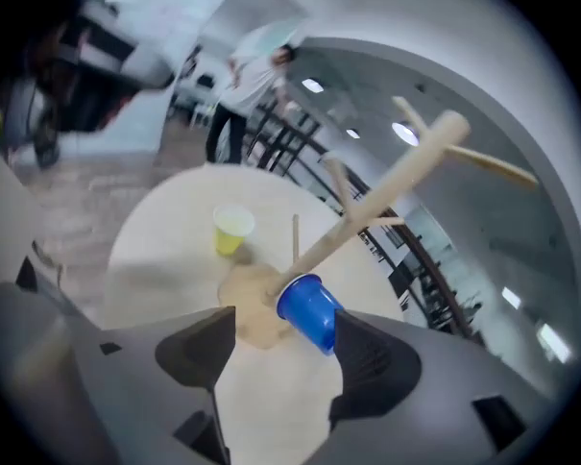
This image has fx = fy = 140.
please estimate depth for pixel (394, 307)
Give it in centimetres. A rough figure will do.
47 centimetres
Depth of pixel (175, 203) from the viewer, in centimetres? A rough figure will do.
28 centimetres
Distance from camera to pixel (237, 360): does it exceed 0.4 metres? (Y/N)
N
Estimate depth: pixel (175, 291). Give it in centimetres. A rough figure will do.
18 centimetres
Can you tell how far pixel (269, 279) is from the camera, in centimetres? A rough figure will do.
27 centimetres
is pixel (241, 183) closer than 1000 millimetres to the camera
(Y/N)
Y
